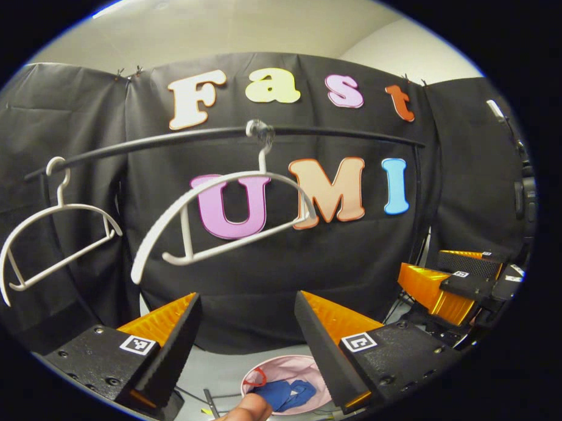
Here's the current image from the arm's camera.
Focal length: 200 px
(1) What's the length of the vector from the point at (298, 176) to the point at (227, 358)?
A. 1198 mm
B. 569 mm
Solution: A.
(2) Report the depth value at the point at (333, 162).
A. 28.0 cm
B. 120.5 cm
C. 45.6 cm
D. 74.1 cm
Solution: D.
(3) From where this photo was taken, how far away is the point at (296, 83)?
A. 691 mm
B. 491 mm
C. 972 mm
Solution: A.
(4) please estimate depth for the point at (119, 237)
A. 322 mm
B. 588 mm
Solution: B.
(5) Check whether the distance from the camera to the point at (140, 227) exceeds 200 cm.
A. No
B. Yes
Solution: A.
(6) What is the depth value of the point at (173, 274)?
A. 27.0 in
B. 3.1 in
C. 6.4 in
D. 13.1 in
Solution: A.
